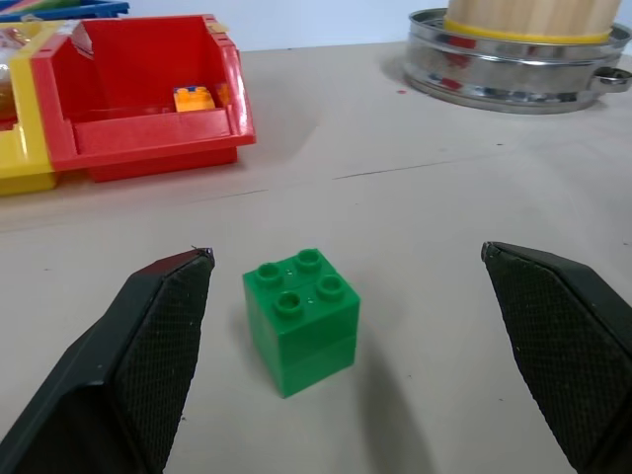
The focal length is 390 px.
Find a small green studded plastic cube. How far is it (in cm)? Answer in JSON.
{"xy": [299, 319], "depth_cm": 12.4}
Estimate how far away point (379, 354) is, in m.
0.155
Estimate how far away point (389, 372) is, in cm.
14.9
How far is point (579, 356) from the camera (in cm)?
6.6
